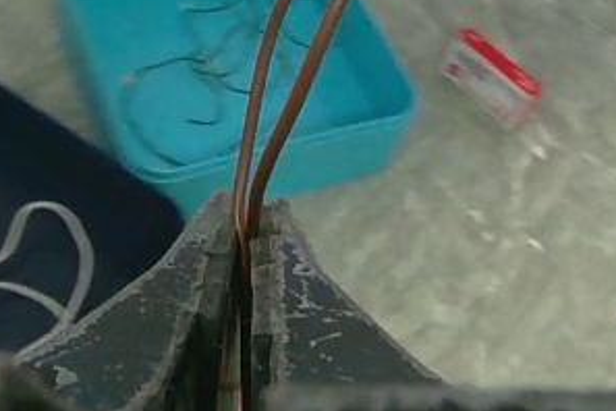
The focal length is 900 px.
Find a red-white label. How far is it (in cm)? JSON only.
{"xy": [484, 73], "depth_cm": 61.7}
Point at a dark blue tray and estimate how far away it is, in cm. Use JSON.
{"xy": [19, 160], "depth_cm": 52.1}
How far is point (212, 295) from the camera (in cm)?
9.8
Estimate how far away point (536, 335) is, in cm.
53.0
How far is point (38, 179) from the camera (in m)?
0.52
